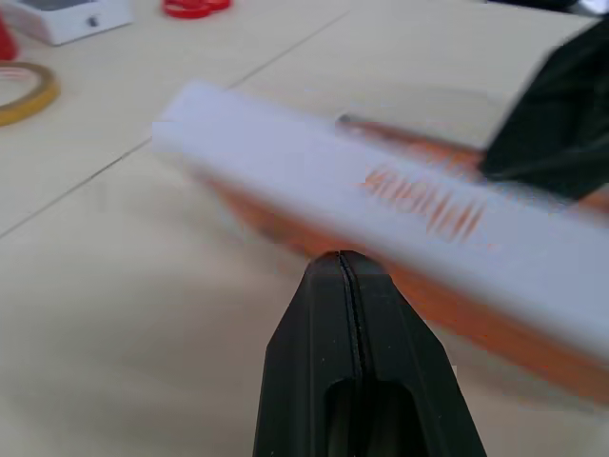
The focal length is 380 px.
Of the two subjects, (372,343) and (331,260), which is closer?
(372,343)

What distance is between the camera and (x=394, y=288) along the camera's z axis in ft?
0.244

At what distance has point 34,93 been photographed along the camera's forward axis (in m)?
0.323

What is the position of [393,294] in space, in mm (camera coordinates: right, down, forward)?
(17, 12, 72)

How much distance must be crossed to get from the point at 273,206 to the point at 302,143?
2.2cm

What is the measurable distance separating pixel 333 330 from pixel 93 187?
23.8 cm

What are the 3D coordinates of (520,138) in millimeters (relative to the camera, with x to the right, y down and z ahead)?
(61, -26, 104)

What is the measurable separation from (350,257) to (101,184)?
218mm

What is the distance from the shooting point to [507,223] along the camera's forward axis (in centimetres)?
9.9

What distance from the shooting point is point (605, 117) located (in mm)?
95

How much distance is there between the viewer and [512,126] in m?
0.106

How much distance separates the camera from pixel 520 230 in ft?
0.325

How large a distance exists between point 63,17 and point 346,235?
19.03 inches

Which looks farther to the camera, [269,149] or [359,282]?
[269,149]

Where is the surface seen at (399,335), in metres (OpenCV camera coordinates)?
(0.016, 0.018, 0.064)

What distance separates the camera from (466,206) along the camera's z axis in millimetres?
100

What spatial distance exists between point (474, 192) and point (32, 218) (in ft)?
0.815

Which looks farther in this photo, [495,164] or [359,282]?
[495,164]

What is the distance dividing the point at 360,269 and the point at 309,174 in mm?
39

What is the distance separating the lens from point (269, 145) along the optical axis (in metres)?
0.120

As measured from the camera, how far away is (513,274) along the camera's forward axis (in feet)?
0.307
